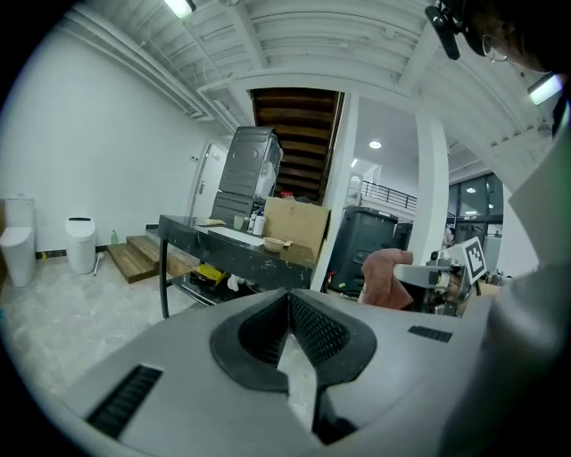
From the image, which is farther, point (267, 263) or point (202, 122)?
point (202, 122)

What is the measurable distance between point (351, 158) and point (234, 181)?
4.205 ft

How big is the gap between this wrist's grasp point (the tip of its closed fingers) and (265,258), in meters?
0.493

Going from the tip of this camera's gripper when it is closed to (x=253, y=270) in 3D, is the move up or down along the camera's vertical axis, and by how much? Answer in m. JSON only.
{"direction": "down", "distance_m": 0.149}

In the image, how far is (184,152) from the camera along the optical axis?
2075 millimetres

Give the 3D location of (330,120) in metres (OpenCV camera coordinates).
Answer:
(0.656, -1.559, 1.649)

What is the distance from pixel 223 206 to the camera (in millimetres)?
1467

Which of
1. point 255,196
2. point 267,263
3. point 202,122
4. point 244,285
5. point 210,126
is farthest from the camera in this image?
point 210,126

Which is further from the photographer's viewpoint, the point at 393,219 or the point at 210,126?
the point at 210,126

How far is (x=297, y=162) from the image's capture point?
2.445 m

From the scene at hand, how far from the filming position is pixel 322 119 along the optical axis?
166.6cm

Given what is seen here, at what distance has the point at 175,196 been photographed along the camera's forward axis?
2.201 meters

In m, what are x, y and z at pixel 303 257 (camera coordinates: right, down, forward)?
(0.093, 0.168, 0.702)

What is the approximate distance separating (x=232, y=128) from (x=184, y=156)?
45.96 inches

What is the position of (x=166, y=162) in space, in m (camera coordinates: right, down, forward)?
(-2.131, -1.124, 1.797)

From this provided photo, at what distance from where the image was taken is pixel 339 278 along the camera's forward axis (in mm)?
1316

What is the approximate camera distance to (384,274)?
0.172 meters

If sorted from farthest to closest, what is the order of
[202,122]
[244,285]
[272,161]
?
1. [202,122]
2. [272,161]
3. [244,285]

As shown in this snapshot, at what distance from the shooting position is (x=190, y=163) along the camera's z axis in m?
2.316

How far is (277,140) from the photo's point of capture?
156.9cm

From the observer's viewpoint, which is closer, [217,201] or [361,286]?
[361,286]

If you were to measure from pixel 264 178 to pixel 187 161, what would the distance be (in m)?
2.066

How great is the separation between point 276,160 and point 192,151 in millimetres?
2001

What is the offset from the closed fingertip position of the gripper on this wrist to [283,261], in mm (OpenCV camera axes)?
(-21, 102, 460)

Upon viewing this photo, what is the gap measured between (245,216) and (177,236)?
2.560ft

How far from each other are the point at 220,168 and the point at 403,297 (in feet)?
13.059

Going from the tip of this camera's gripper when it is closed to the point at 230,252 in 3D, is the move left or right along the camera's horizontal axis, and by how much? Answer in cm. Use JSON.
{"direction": "left", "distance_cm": 27.6}
